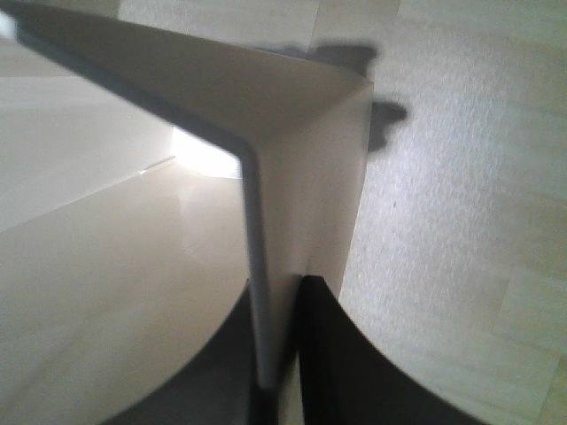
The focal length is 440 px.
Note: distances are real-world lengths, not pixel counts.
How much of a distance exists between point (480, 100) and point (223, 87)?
65.6cm

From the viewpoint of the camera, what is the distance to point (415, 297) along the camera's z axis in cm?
68.5

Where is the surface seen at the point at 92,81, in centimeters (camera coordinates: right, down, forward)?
(-2.9, -1.8, 6.8)

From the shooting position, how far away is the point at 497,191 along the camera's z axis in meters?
0.677

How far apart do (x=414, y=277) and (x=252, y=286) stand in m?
0.639

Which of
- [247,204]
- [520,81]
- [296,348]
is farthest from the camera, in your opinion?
[520,81]

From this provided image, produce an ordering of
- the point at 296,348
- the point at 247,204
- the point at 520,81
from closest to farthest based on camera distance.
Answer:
the point at 247,204
the point at 296,348
the point at 520,81

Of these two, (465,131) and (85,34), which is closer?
(85,34)

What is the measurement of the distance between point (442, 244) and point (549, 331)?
209 mm

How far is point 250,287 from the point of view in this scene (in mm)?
97

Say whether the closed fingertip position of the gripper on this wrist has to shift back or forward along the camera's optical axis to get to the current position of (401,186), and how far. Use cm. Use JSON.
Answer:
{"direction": "forward", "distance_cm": 56.9}

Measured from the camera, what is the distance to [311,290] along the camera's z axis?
10.6 cm

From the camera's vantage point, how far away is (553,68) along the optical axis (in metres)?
0.667

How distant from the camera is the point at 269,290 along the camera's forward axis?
10.0 centimetres

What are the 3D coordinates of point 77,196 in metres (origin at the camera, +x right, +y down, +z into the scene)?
(-0.184, -0.003, 0.392)

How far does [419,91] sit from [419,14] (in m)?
0.110

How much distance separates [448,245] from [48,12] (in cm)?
69.5

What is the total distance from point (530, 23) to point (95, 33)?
69.7cm

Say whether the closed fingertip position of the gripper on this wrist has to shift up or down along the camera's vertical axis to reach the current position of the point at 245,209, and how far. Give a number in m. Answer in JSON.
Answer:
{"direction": "up", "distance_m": 0.028}

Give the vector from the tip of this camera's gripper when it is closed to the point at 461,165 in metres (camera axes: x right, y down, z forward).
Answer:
(0.269, -0.082, 0.550)

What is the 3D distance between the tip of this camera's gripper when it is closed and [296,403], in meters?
0.029

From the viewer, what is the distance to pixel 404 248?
694 mm

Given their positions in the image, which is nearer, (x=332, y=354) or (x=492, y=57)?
(x=332, y=354)

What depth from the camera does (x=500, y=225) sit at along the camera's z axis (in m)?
0.687

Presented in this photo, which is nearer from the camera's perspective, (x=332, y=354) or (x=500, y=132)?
(x=332, y=354)

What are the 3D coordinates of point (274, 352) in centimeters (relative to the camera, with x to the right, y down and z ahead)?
(-0.2, 3.1, 8.8)

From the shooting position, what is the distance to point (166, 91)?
0.070m
